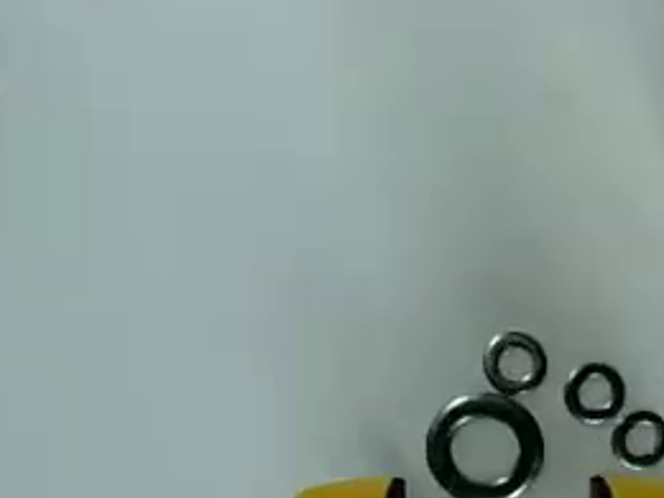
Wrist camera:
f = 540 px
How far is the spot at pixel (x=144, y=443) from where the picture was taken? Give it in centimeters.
18.6 cm
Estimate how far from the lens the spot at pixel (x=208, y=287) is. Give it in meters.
0.188 m
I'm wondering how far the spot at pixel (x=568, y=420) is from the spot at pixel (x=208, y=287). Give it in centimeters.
12.8 cm
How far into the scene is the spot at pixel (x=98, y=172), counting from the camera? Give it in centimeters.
21.0 cm
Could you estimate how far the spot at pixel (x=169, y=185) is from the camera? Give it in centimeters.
19.9 cm
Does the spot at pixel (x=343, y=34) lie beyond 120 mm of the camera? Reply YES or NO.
YES
